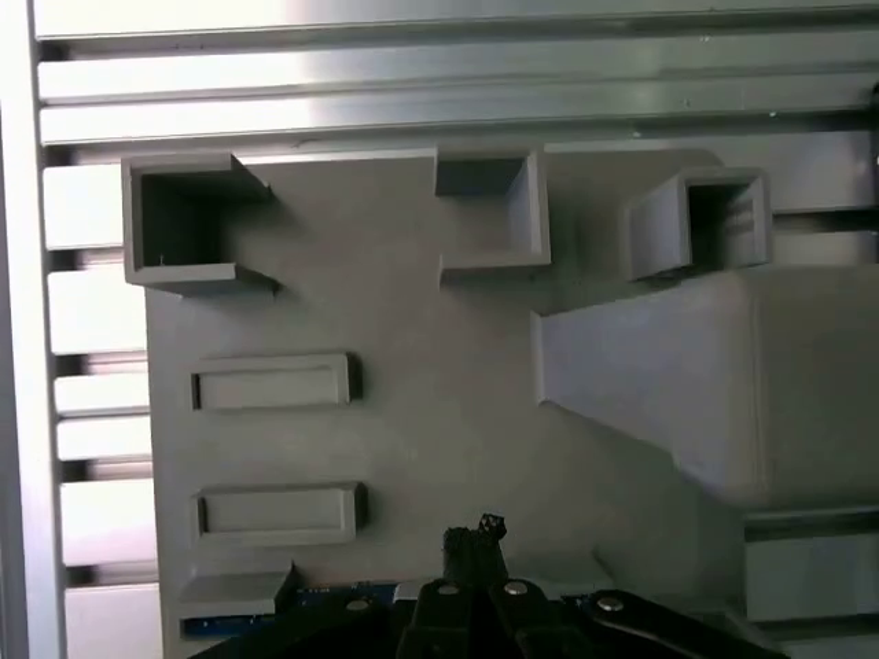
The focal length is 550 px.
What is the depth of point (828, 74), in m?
0.210
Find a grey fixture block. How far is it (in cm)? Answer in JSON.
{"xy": [706, 220], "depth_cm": 18.6}
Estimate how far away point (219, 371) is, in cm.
18.6
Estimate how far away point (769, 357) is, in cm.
6.1
